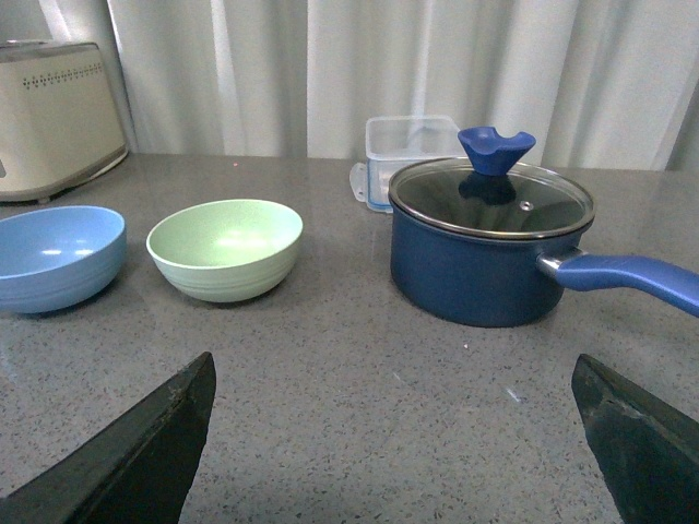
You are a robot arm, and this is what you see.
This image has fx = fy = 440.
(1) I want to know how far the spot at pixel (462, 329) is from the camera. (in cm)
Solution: 34.7 cm
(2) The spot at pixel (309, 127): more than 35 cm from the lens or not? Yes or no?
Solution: yes
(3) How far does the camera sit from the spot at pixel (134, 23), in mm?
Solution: 645 mm
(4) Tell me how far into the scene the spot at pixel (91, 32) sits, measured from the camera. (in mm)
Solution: 659 mm
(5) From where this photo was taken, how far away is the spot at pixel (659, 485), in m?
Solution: 0.076 m
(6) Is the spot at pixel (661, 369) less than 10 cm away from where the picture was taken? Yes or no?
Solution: no
